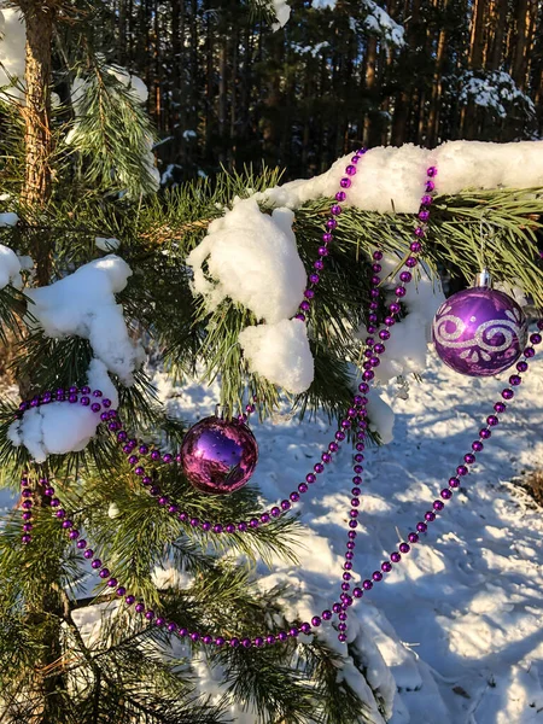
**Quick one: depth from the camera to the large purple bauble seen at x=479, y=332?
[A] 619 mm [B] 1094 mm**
A

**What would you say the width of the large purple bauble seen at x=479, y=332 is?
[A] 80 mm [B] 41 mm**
A

